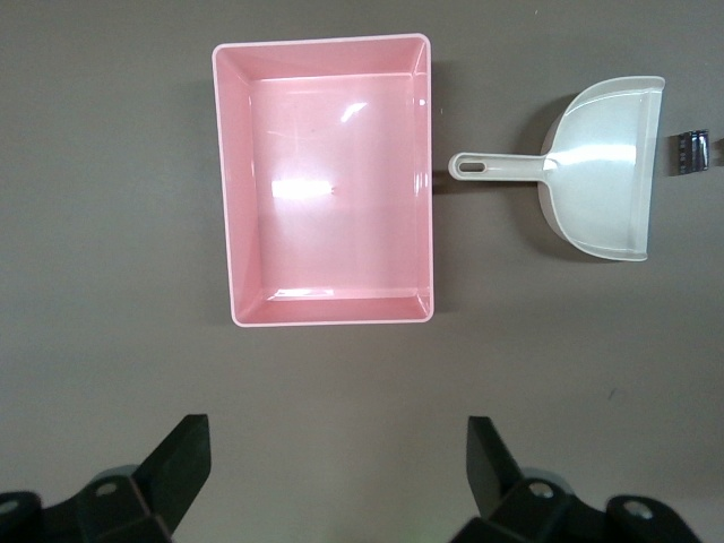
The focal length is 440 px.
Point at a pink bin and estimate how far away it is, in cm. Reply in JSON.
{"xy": [322, 119], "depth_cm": 58.7}
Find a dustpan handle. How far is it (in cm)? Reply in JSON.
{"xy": [468, 166], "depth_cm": 59.0}
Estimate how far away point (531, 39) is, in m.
0.57
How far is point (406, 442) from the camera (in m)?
0.65
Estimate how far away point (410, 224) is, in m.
0.60
